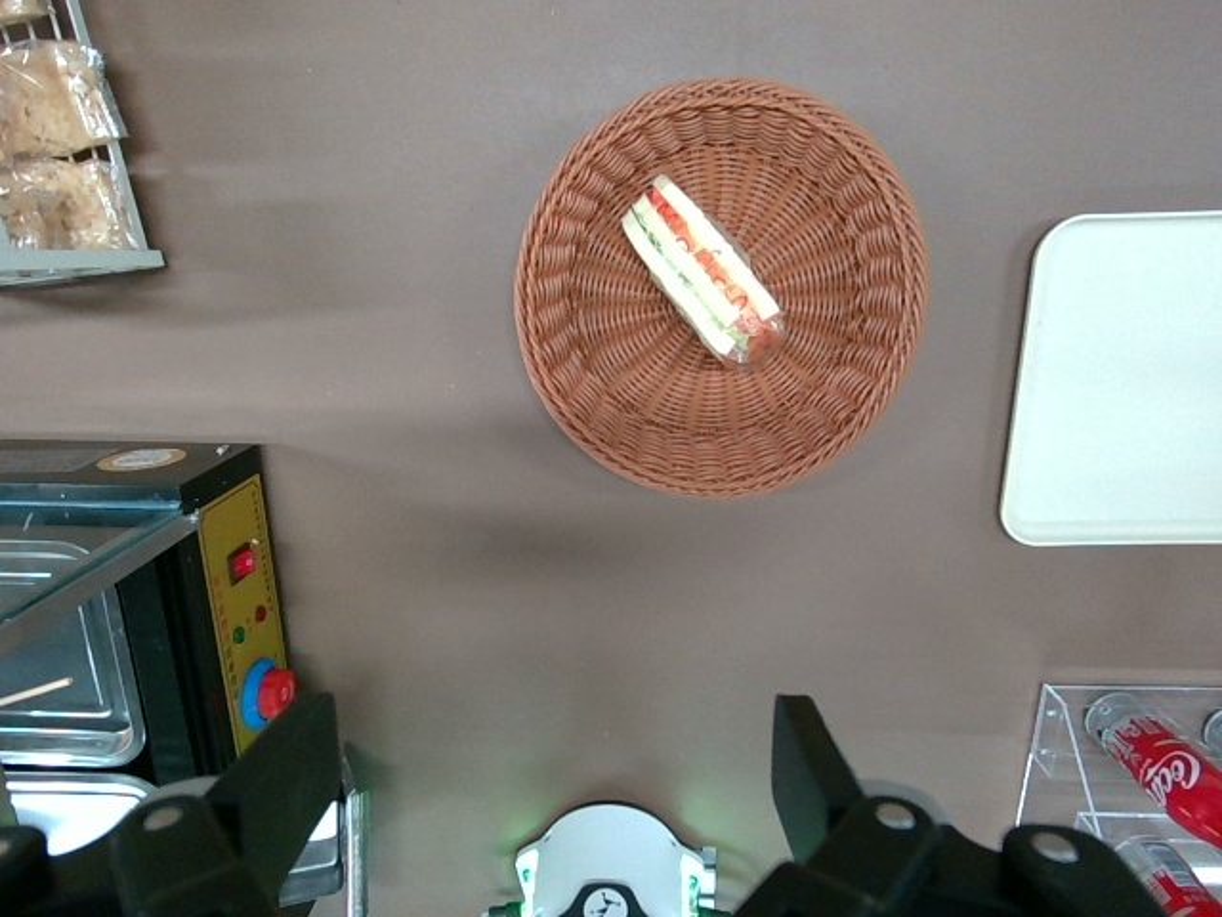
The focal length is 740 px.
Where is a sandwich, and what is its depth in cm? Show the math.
Location: (703, 272)
Endpoints: (668, 295), (732, 247)
Size in pixels = √((732 - 668)² + (295 - 247)²) = 80 px
Physical size ≈ 5.1 cm
Distance from the camera = focal length × physical size / size in pixels = 740 × 5.1 / 80 = 47.2 cm
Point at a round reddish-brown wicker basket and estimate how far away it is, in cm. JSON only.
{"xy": [592, 375], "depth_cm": 59.0}
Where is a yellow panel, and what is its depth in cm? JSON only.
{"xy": [239, 614], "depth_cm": 59.4}
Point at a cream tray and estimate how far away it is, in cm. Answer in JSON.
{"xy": [1129, 383], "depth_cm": 58.9}
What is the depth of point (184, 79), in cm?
55.2
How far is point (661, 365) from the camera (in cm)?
59.1
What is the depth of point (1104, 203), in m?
0.55
